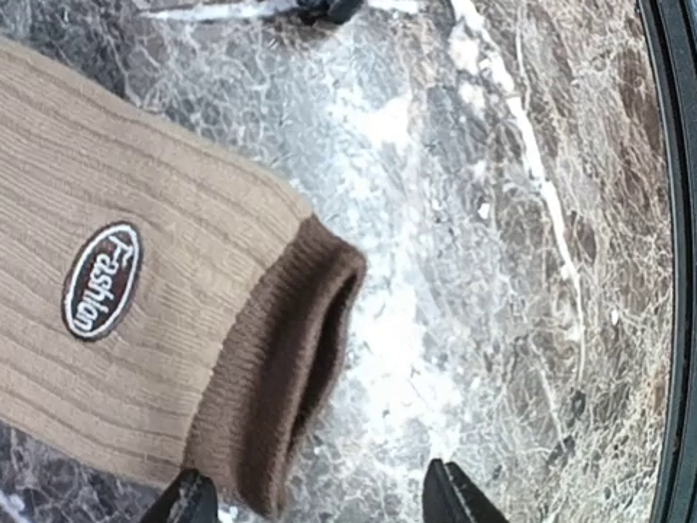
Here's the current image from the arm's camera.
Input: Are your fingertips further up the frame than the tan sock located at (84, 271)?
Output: No.
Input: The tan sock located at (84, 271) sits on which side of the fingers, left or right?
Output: Relative to the gripper, the tan sock located at (84, 271) is on the left.
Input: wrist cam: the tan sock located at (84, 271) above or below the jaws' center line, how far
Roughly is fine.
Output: On the wrist cam picture, the tan sock located at (84, 271) is away from where the fingers aim, vertically, by 4 cm up.
